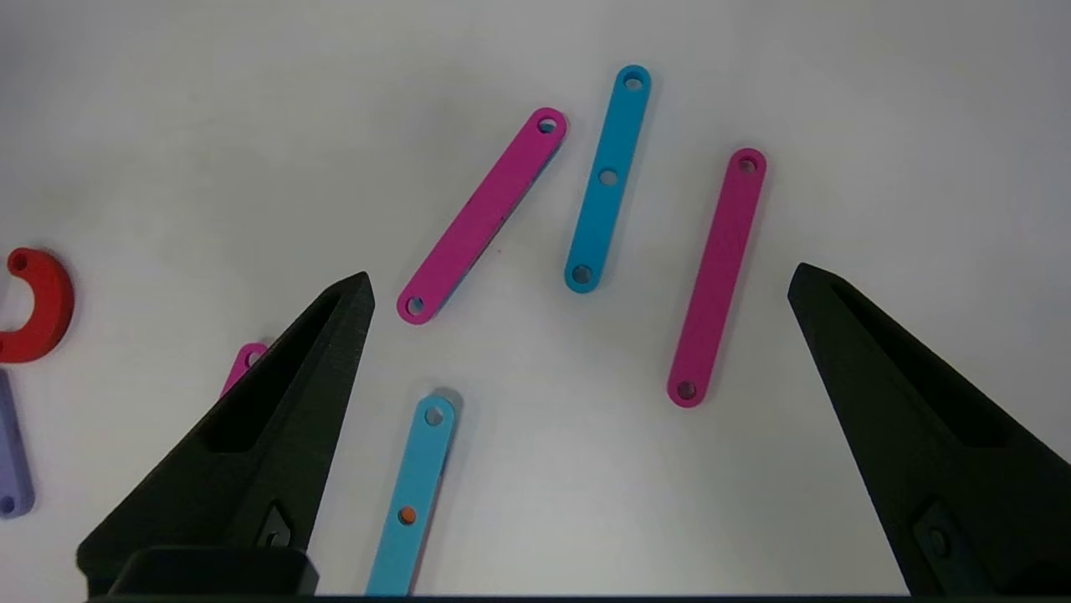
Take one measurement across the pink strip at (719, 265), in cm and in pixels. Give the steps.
Actual span: about 12.8 cm
Opposite edges: (681, 406), (752, 149)
Span in pixels = sqrt((752 - 681)^2 + (406 - 149)^2) = 267 px
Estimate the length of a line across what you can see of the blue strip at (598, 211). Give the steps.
Actual span: about 11.9 cm
Opposite edges: (577, 292), (638, 65)
Span in pixels = sqrt((638 - 577)^2 + (292 - 65)^2) = 235 px
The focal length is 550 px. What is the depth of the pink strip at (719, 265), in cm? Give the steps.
Depth = focal length * actual span / span in pixels = 550 * 12.8 / 267 = 26.4 cm
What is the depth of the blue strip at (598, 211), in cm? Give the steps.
Depth = focal length * actual span / span in pixels = 550 * 11.9 / 235 = 27.9 cm
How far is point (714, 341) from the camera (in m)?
0.257
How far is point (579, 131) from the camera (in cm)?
28.3
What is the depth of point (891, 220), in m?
0.257
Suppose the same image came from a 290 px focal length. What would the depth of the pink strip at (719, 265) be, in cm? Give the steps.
Depth = focal length * actual span / span in pixels = 290 * 12.8 / 267 = 13.9 cm
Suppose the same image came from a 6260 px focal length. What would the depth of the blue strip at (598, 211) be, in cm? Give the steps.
Depth = focal length * actual span / span in pixels = 6260 * 11.9 / 235 = 317.0 cm
